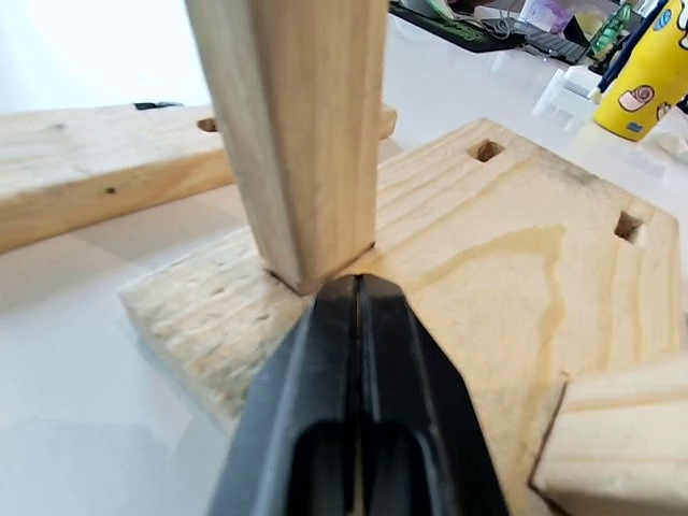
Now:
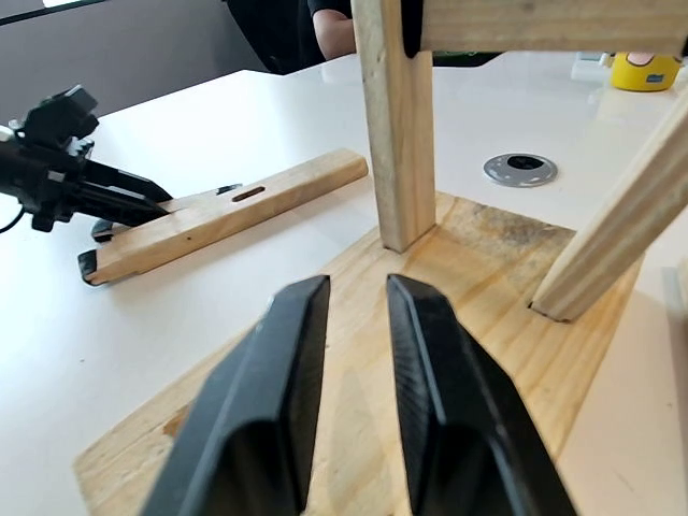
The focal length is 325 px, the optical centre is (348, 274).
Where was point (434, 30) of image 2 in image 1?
out of view
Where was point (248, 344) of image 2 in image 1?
on the gripper
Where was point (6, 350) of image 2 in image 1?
out of view
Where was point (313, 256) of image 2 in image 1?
hidden
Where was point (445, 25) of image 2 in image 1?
out of view
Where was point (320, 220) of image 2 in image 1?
hidden
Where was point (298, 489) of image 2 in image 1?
on the gripper
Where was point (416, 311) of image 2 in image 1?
on the gripper
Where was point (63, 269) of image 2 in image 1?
out of view
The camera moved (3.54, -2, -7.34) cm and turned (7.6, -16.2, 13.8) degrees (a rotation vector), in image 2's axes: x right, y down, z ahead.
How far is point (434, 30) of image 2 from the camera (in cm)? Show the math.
Same point in image 1: out of view, so can't triangulate
Depth ~ 13.5 cm
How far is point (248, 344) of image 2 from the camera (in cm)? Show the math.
Same point in image 1: it moves with the camera, so can't triangulate
Depth ~ 6.6 cm
